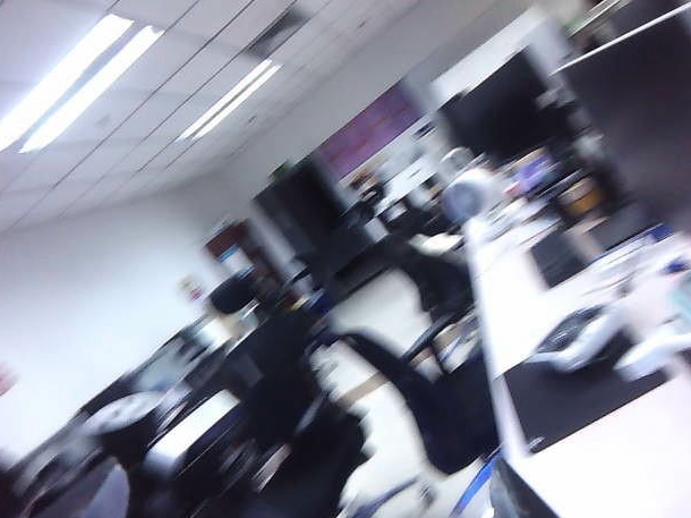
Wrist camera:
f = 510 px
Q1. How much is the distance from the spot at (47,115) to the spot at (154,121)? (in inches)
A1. Around 51.1 inches.

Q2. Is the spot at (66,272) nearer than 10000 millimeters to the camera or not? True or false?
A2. True.

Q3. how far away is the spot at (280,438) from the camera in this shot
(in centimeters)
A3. Around 215.3 centimeters.

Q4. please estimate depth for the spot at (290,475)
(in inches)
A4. Around 84.7 inches.

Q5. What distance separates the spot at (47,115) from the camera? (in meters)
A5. Around 3.198 meters.

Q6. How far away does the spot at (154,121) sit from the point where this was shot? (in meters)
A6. Around 4.448 meters.

